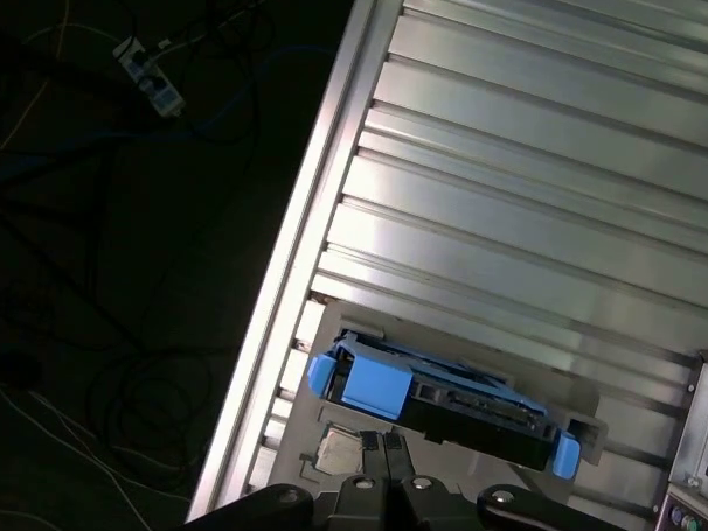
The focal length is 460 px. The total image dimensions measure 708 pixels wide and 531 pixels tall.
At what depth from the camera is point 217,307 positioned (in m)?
1.195

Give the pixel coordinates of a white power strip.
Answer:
(144, 76)

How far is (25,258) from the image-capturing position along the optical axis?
120.9cm

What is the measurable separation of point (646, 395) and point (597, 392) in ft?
0.127

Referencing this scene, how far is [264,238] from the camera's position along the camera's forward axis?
1.198 m

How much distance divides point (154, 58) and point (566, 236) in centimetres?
122.5

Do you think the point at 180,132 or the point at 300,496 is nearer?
the point at 300,496

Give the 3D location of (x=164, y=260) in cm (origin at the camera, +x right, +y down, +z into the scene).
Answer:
(-49.5, -1.2, 120.2)

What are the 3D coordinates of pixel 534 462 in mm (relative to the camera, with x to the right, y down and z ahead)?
(78, 85, 196)

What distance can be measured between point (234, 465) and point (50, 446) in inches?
45.26

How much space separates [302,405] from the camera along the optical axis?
34.7 cm

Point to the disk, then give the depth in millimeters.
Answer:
[445,400], 200 millimeters

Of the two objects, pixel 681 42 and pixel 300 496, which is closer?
pixel 300 496

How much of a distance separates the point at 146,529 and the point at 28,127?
1.106 meters

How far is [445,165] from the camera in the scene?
36.3cm

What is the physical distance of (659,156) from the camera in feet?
1.172

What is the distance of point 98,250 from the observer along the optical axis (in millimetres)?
1205

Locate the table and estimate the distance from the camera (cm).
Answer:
(543, 141), 36.1 cm

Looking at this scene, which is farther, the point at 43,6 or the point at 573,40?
the point at 43,6

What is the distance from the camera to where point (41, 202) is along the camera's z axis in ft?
3.964
